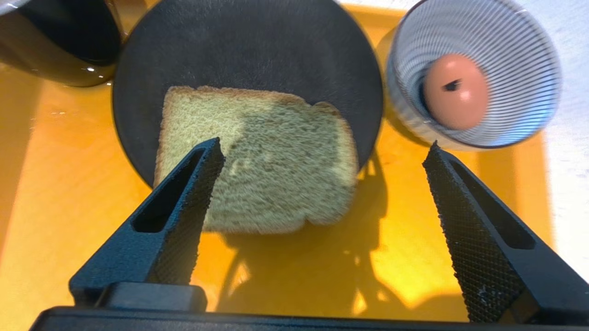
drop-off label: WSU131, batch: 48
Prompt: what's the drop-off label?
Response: WSU131

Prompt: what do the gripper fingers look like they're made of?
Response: They look like black plastic or rubber.

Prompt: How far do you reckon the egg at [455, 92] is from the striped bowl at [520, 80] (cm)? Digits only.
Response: 5.2

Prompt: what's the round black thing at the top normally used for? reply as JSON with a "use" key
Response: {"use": "serving food"}

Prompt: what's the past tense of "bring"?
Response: brought

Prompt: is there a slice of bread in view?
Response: Yes, there's a slice of bread in view.

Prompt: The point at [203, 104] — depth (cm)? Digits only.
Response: 20.7

